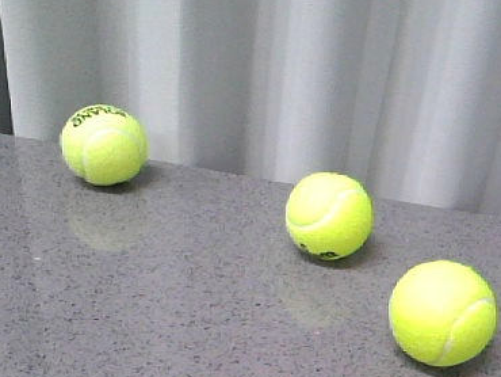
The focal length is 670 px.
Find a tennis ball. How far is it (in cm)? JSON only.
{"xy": [104, 143], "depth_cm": 54.3}
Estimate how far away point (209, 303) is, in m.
0.454
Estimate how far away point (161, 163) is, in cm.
63.6
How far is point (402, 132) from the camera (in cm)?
63.4
